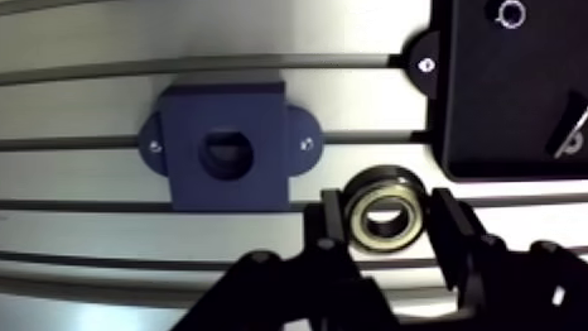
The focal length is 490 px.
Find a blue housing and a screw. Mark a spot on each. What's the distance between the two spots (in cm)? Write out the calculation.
Blue housing: pixel (187, 159), depth ≈ 28.7 cm
Screw: pixel (574, 125), depth ≈ 28.9 cm
Difference across the image ≈ 25.4 cm
Depth difference = 28.9 - 28.7 = 0.2 cm
Distance = √(difference across the image² + depth difference²) = √(25.4² + 0.2²) = 25.4 cm
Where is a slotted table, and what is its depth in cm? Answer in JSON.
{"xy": [47, 96], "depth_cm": 29.7}
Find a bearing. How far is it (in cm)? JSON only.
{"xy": [385, 186], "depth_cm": 17.3}
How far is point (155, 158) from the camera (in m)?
0.303
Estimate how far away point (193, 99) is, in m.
0.273
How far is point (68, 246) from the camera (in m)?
0.345
